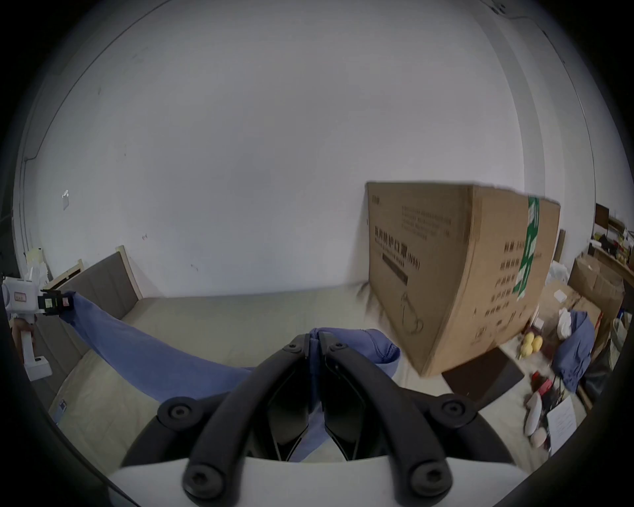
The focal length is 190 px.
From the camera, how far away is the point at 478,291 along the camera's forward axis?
0.957 ft

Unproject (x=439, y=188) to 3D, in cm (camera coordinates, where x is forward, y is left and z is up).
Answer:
(28.6, -22.7, 12.2)

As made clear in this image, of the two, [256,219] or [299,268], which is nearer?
[256,219]

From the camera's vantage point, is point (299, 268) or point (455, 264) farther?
point (299, 268)

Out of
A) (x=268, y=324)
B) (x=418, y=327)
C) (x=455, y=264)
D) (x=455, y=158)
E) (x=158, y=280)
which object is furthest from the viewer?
(x=158, y=280)

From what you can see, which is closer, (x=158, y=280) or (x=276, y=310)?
(x=276, y=310)

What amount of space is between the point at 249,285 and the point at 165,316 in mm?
504

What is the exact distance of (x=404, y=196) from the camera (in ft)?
1.41

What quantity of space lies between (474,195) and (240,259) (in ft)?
2.99

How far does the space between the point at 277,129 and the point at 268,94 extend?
0.19 meters

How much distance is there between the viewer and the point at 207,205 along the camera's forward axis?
0.77 meters

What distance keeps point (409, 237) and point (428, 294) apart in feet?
0.49

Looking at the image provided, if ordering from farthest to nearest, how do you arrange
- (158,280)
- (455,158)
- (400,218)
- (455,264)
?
(158,280) > (455,158) > (400,218) > (455,264)

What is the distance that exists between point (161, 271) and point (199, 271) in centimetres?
28.4

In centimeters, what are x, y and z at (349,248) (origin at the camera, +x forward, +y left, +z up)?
(90.7, -16.0, 3.0)

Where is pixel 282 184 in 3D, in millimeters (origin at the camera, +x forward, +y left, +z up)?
(774, 153, 306)

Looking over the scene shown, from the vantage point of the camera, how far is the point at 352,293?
855 millimetres

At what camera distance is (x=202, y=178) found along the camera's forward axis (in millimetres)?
723

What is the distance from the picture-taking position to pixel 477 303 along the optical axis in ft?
1.00

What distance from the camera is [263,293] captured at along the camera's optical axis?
92.5 centimetres

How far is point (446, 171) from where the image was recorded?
79.4 centimetres

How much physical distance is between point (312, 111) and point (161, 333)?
119.3 cm

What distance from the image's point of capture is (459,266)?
0.876 feet
